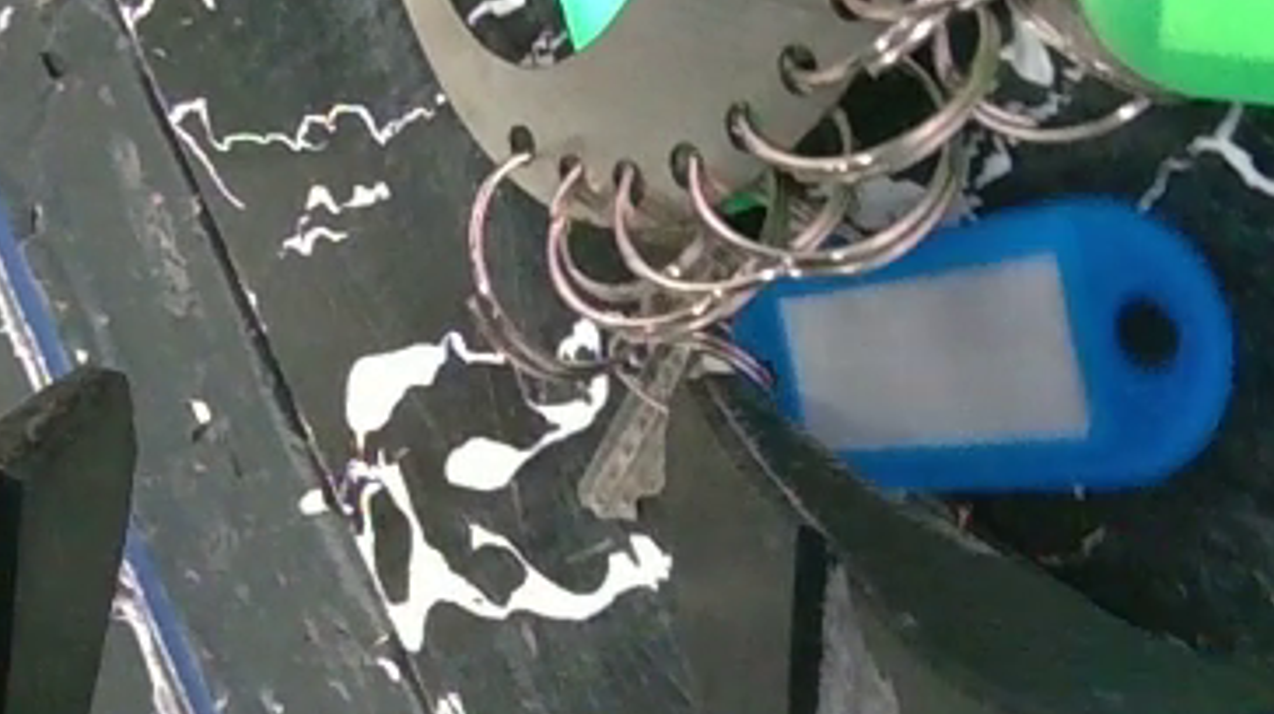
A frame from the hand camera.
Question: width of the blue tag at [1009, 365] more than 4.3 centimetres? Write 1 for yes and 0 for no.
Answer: 0

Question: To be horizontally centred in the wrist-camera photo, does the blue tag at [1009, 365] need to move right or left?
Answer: Left

